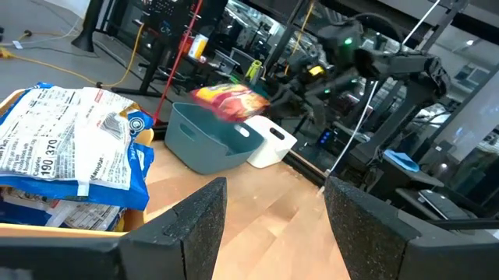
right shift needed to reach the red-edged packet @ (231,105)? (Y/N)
N
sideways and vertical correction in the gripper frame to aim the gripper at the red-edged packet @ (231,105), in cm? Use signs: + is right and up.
(-4.7, -3.4)
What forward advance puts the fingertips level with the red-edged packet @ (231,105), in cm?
33.8
